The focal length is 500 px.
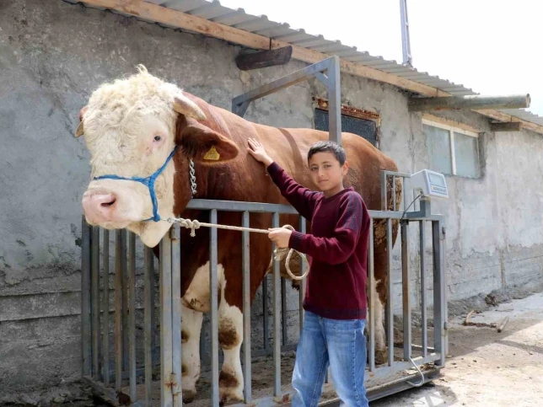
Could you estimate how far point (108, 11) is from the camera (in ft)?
13.2

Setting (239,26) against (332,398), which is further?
(239,26)

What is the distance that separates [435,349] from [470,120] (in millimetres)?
5338

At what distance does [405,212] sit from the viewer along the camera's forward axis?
369cm

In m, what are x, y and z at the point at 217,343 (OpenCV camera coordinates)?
(-0.28, 0.73, 2.58)

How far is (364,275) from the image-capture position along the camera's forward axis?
8.19 ft

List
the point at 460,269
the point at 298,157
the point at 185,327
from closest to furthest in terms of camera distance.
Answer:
the point at 185,327 < the point at 298,157 < the point at 460,269

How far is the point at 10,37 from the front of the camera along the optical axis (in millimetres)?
3561

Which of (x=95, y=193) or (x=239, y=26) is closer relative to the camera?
(x=95, y=193)

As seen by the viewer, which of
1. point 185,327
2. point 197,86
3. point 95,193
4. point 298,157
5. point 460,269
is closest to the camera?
point 95,193

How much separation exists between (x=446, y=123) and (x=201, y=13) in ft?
16.4

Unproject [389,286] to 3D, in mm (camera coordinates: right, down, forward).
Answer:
(814, 578, 3463)

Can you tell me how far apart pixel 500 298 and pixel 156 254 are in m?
6.77

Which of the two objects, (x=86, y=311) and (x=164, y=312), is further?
(x=86, y=311)

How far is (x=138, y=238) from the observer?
13.2 feet

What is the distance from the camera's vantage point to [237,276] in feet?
9.79

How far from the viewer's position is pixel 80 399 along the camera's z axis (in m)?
3.48

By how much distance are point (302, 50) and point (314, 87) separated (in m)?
0.72

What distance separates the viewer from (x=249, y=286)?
2.90 metres

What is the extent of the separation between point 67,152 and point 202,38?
5.62ft

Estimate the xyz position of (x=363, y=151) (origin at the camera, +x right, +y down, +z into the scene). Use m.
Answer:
(0.83, -0.47, 4.51)

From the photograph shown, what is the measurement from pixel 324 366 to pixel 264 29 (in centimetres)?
314

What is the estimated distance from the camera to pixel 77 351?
3.68 metres
